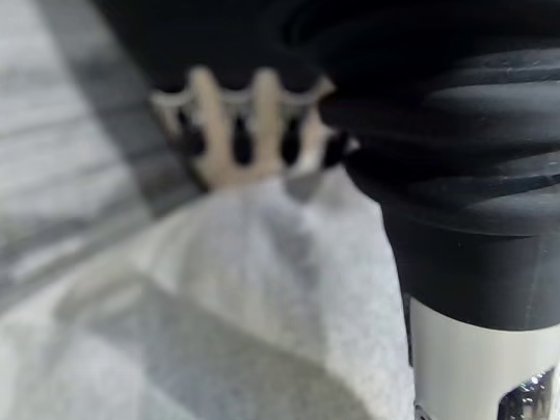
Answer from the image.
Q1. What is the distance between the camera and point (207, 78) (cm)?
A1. Roughly 11.2 centimeters.

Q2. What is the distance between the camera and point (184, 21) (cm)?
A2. Roughly 8.6 centimeters.

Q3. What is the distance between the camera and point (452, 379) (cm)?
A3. Roughly 8.2 centimeters.

